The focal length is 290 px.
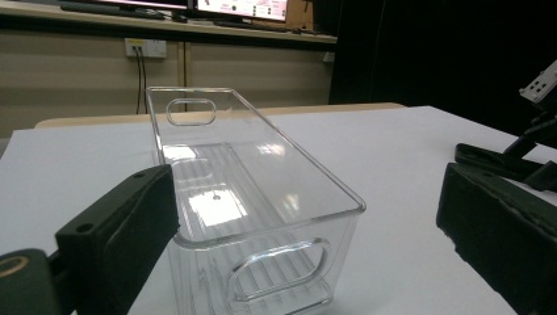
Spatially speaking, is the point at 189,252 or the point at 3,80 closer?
the point at 189,252

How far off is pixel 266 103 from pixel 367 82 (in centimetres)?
63.6

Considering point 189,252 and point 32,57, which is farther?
point 32,57

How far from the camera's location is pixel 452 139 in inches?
19.85

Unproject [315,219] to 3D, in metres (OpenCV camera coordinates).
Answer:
(0.018, 0.031, 0.143)

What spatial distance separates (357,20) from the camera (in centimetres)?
142.8

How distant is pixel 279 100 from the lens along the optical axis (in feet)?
6.24

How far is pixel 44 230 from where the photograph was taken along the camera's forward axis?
0.21 metres

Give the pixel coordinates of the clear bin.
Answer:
(263, 184)

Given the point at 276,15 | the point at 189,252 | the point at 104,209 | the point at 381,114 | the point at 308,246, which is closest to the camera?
the point at 104,209

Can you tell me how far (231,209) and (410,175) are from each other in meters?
0.24

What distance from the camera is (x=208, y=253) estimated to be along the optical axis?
122 mm

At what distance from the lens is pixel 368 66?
1.58 m

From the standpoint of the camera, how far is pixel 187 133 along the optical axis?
1.171 ft

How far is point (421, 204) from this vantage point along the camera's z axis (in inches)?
12.07

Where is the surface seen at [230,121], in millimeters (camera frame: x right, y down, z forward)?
(-61, -45, 355)

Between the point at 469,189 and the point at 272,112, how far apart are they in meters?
0.53

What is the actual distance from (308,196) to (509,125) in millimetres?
1233
